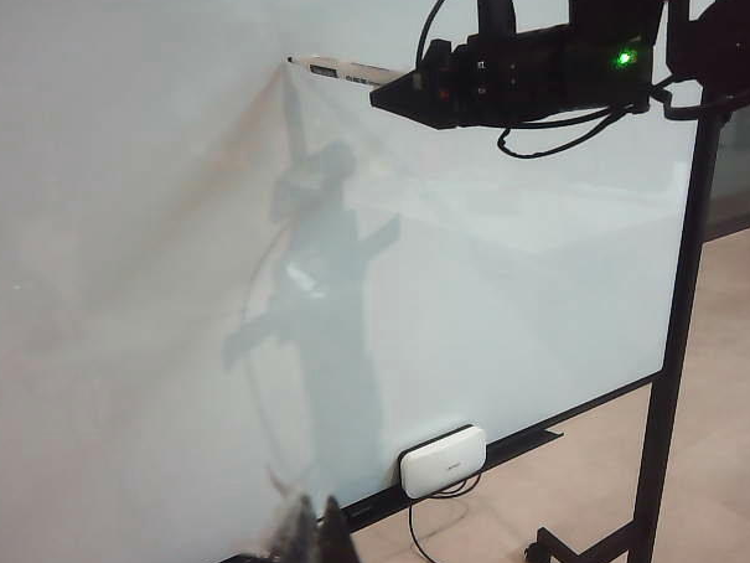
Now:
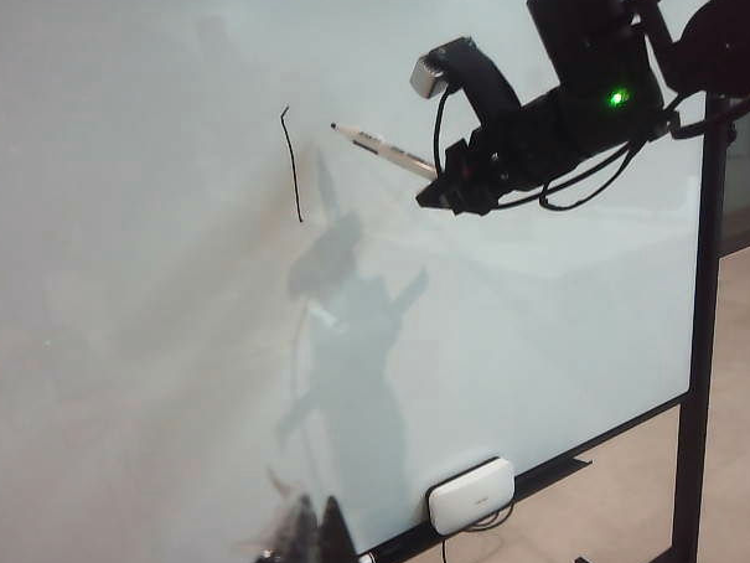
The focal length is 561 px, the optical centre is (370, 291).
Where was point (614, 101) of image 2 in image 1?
[621, 59]
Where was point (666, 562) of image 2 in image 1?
[626, 535]
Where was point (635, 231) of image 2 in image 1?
[623, 208]
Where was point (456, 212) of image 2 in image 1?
moved
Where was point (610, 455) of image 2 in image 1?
[578, 431]
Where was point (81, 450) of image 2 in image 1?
[48, 397]
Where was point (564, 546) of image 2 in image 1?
[527, 516]
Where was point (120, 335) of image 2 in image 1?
[93, 281]
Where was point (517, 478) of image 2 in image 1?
[488, 446]
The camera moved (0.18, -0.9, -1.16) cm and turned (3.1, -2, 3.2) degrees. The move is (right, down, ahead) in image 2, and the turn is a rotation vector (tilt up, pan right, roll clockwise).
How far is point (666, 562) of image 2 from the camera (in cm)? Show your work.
Same point in image 1: (626, 535)
Lens distortion: small
Corrected for the turn = (626, 535) rotated by (-3.1, 2, -3.2) degrees = (672, 561)
Disparity in x = 672 − 666 = 6 px, too small to triangulate
Depth ≈ 106.8 cm
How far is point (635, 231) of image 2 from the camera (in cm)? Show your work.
Same point in image 1: (623, 208)
Lens distortion: small
Corrected for the turn = (623, 208) rotated by (-3.1, 2, -3.2) degrees = (641, 223)
Disparity in y = 223 − 231 = -8 px, too small to triangulate
Depth ≈ 81.0 cm
